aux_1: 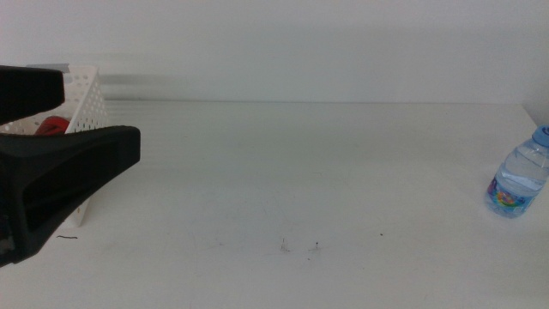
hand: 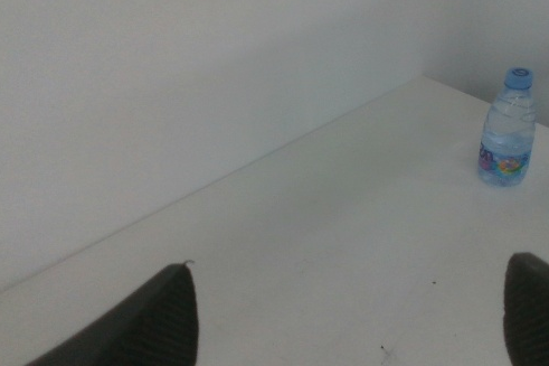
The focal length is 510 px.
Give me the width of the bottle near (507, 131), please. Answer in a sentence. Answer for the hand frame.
The bottle near (507, 131) has a width of 6.4 cm.
